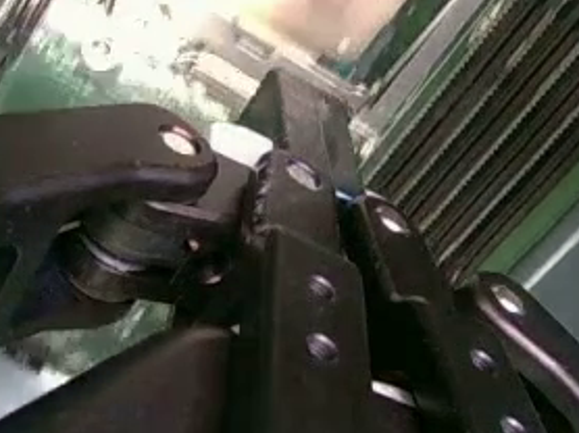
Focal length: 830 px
| real distance point x=517, y=263 to point x=250, y=82 | 8.6 centimetres. |
| point x=482, y=257 camera range | 21.8 centimetres. |
| point x=109, y=207 range from camera | 10.7 centimetres. |
| point x=250, y=82 depth | 18.9 centimetres. |
| farther from viewpoint point x=213, y=42 vs point x=517, y=263 | Point x=517, y=263. |
| camera depth of point x=46, y=94 | 19.7 centimetres. |
| point x=432, y=100 camera depth | 19.5 centimetres. |
